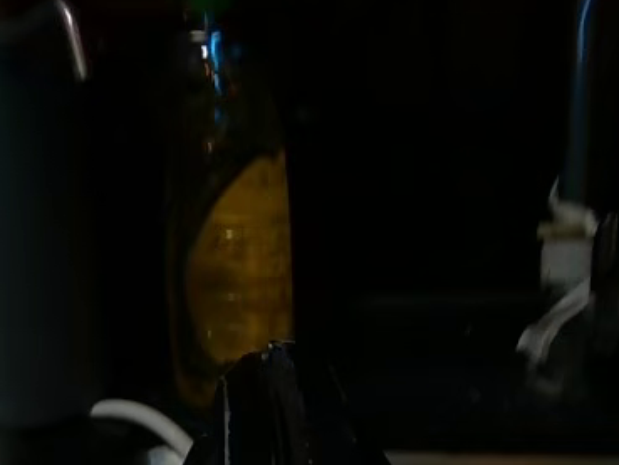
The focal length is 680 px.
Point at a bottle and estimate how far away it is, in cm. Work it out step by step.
Pixel: (227, 234)
Endpoints: (170, 210), (287, 205)
Apparent size = √((287 − 170)² + (210 − 205)²) = 117 px
Real size ≈ 7.5 cm
Depth = focal length × real size ÷ apparent size = 680 × 7.5 ÷ 117 = 43.6 cm
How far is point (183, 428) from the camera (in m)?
0.42
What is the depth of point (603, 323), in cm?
34.6
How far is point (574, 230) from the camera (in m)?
0.38
